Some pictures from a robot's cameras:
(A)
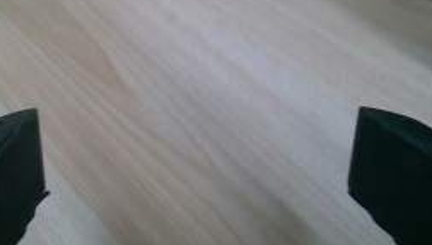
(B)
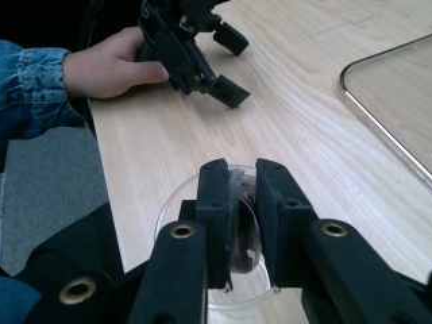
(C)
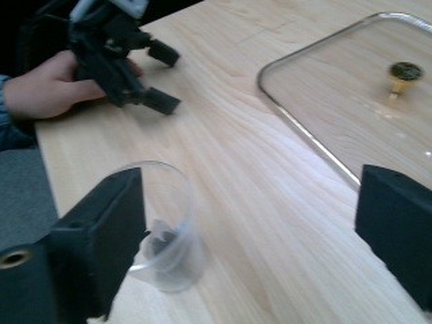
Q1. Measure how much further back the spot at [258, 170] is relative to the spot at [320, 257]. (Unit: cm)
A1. 5.8 centimeters

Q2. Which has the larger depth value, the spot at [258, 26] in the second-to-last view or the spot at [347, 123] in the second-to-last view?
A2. The spot at [258, 26] in the second-to-last view

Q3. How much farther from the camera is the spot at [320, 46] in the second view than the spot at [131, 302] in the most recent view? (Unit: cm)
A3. 12.9 centimeters

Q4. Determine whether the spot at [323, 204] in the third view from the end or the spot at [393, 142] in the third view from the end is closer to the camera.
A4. The spot at [393, 142] in the third view from the end

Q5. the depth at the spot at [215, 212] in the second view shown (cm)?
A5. 7.6 centimeters

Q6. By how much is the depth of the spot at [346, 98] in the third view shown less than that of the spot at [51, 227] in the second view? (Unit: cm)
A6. 73.9 centimeters

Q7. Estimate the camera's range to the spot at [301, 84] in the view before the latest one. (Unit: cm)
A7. 32.3 centimeters

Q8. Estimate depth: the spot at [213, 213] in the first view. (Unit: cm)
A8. 12.3 centimeters

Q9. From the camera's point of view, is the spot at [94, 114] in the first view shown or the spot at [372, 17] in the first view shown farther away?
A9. The spot at [372, 17] in the first view shown

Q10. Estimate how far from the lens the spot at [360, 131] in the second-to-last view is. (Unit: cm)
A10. 27.3 centimeters

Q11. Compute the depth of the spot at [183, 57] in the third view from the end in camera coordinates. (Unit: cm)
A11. 14.8 centimeters

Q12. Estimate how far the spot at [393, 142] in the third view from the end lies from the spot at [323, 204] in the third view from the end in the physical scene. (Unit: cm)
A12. 4.8 centimeters

